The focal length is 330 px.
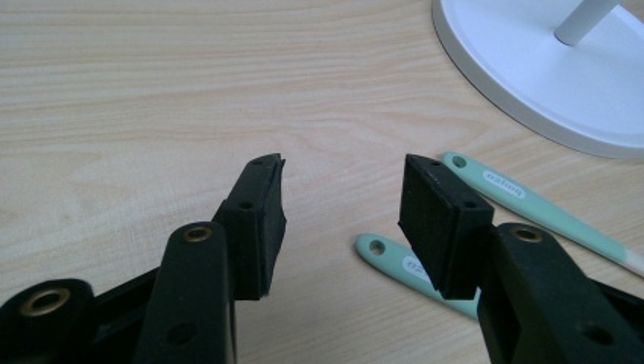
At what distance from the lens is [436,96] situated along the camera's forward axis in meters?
0.209

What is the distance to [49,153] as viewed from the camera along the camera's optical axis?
0.143 m

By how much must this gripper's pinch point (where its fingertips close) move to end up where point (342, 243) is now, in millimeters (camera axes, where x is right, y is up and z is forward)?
(-1, -26, 38)

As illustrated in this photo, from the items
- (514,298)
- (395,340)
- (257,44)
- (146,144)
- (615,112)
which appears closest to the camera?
(514,298)

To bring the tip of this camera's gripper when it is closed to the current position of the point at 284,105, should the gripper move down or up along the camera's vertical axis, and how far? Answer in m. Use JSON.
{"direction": "up", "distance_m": 0.044}

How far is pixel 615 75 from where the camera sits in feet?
0.804

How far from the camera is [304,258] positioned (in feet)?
0.466

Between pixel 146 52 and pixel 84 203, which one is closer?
pixel 84 203

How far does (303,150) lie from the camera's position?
16.9 cm

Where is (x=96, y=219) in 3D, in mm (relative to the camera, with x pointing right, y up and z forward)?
(-92, -15, 133)

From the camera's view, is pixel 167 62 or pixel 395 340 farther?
pixel 167 62

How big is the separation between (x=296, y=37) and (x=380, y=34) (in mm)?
60

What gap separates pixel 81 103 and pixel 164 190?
0.208ft

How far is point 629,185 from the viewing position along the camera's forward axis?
205 mm

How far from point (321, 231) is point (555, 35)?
0.816 ft

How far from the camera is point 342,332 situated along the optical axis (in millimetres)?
131

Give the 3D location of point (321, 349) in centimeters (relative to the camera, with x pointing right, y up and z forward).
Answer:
(0.0, -6.4, 12.6)

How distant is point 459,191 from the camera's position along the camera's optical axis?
85 mm

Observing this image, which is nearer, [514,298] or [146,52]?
[514,298]

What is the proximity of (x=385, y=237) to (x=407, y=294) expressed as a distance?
27 mm

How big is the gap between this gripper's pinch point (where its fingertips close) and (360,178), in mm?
57

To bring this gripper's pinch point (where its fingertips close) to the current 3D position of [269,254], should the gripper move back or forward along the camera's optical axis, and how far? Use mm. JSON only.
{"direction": "back", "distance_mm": 27}

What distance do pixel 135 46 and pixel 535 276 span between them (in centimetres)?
20.8

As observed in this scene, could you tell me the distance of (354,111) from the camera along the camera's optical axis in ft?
0.621

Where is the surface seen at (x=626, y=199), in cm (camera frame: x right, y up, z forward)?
(18.6, -1.0, 19.9)

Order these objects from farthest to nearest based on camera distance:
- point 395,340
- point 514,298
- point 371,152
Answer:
point 371,152 → point 395,340 → point 514,298

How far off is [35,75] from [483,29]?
27.5cm
